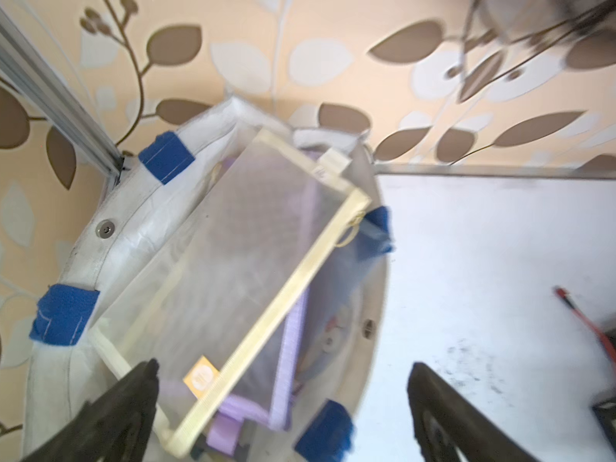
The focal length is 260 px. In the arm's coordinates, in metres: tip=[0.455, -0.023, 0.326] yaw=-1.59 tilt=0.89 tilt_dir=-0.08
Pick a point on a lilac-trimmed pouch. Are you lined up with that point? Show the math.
Lilac-trimmed pouch: pixel (288, 352)
Where the gripper would land if it went straight down: (272, 365)
Offset right in the picture ≈ 0.012 m
Offset up in the picture ≈ 0.008 m
Picture right, in the arm's axes = (cos(yaw), sin(yaw)) = (cos(-1.59), sin(-1.59)) = (-0.019, -1.000)
Picture up, in the arm's axes = (-sin(yaw), cos(yaw)) = (1.000, -0.019)
Move = offset right × picture right + offset up × picture up = 0.012 × (-0.019, -1.000) + 0.008 × (1.000, -0.019) = (0.008, -0.012) m
Goal = tip + move = (0.455, -0.023) + (0.008, -0.012) = (0.463, -0.035) m
Length of the move = √(0.008² + (-0.012)²) = 0.014 m
Lined up (within 0.02 m)? 0.014 < 0.02, so yes
